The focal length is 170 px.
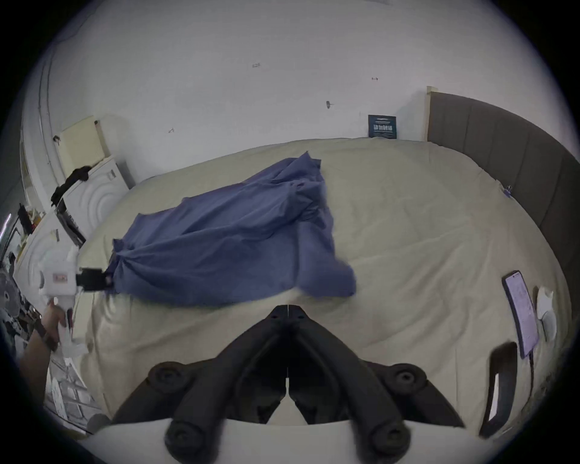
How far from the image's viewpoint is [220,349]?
6.45 inches

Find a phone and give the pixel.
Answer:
(521, 317)

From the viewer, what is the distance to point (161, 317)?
197 millimetres

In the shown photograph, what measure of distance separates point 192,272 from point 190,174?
2.192ft

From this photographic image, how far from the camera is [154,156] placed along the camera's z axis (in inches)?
36.16

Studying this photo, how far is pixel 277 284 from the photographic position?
0.220m

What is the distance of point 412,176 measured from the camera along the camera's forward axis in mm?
374

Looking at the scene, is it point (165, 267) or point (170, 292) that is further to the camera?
point (165, 267)

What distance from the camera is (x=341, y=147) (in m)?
0.618

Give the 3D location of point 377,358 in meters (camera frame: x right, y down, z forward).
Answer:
(0.093, 0.135, 0.136)

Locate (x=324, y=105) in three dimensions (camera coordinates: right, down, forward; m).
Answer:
(0.178, -0.660, 0.728)

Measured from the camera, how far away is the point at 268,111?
0.761 metres

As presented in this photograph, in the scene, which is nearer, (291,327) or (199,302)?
(291,327)

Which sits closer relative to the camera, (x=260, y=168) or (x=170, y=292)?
(x=170, y=292)

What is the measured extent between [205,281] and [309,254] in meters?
0.161

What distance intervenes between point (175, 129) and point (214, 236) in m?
1.035

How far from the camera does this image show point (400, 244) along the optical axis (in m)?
0.236

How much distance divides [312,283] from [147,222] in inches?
20.29
